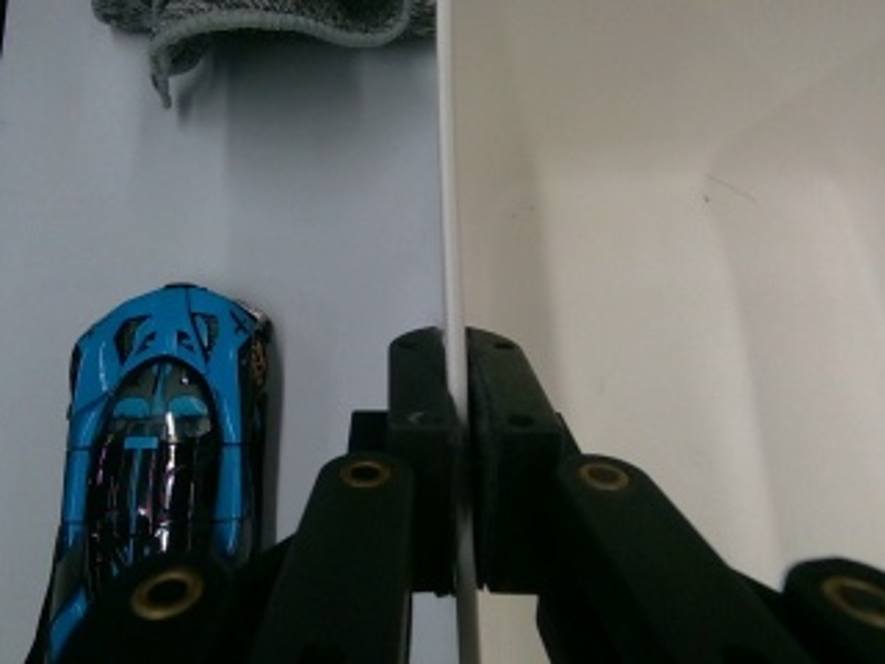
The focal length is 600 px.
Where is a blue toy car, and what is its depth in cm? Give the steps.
Position in the image: (167, 374)
Endpoints: (67, 466), (257, 488)
Size in the image = sqrt((257 - 67)^2 + (488 - 466)^2) = 191 px
True size: about 6.5 cm
Distance from the camera = focal length * true size / size in the image = 600 * 6.5 / 191 = 20.4 cm
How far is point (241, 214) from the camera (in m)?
0.253
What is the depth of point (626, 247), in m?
0.235
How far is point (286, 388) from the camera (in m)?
0.233
